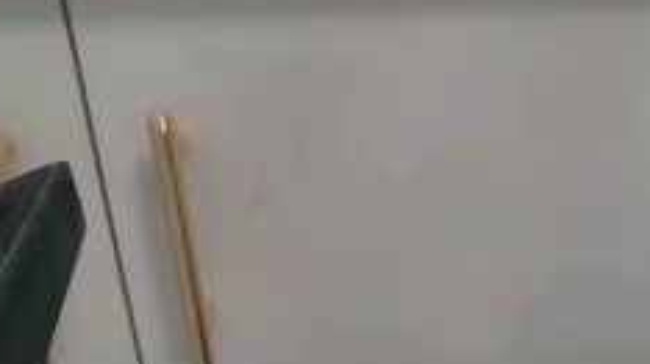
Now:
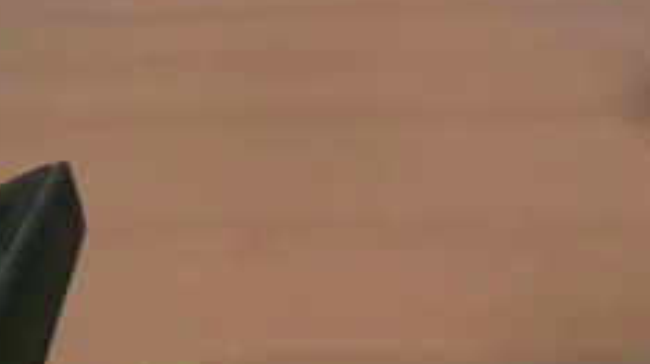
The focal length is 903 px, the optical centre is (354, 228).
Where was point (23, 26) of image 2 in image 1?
out of view
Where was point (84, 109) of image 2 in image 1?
out of view
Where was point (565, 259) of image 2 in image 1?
out of view
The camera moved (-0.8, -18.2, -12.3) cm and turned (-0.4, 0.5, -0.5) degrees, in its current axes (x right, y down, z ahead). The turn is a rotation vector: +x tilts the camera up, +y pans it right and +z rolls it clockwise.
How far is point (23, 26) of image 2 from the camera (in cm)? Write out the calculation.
In image 1: out of view, so can't triangulate
Depth by eye ≈ 83.0 cm
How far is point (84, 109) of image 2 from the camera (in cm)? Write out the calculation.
In image 1: out of view, so can't triangulate
Depth by eye ≈ 68.7 cm
